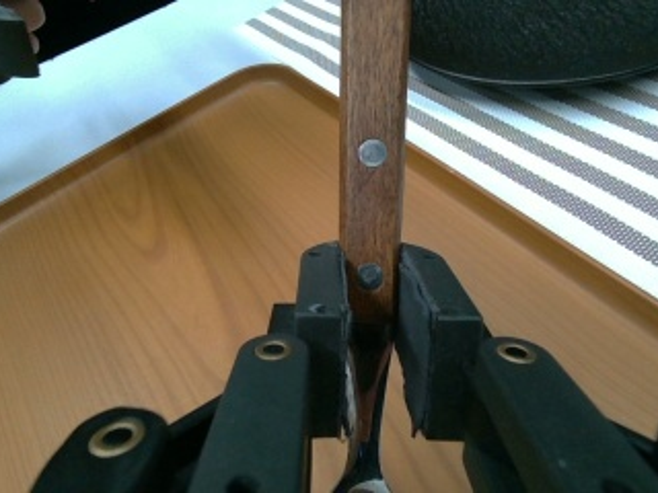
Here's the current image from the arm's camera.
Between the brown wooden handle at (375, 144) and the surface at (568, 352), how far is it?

Roughly 13.3 centimeters in a straight line.

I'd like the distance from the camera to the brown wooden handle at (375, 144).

I'd estimate 8.4 centimeters.

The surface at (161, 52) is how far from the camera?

It's roughly 40.5 centimeters from the lens.

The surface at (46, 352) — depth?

The surface at (46, 352) sits about 21.9 centimeters away.

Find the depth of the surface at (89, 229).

Estimated at 26.9 centimeters.

